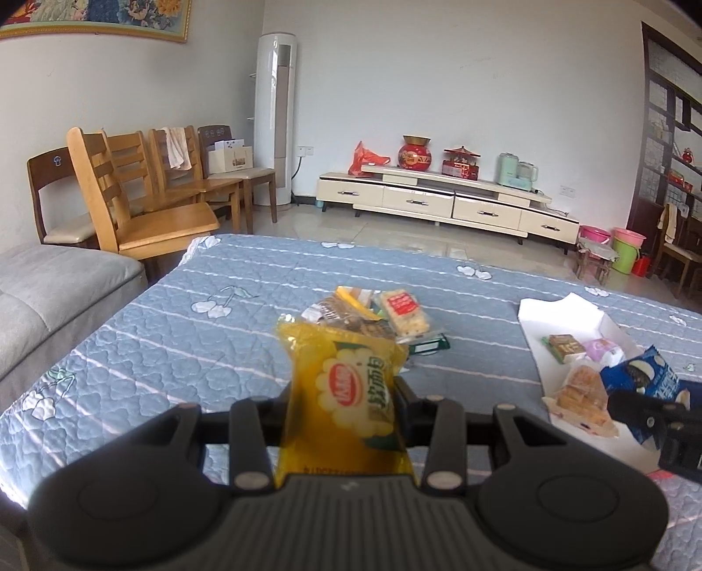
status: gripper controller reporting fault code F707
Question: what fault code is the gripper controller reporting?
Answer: fault code F707

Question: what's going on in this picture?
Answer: a gripper is holding a yellow snack packet over a quilted blue-grey cover with more snacks on it, in a room with wooden chairs and a low cabinet.

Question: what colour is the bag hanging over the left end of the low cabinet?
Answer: it's red-orange.

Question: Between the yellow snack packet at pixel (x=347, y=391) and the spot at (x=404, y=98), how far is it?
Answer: 2.97 metres.

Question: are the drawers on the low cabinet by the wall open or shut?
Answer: they're shut.

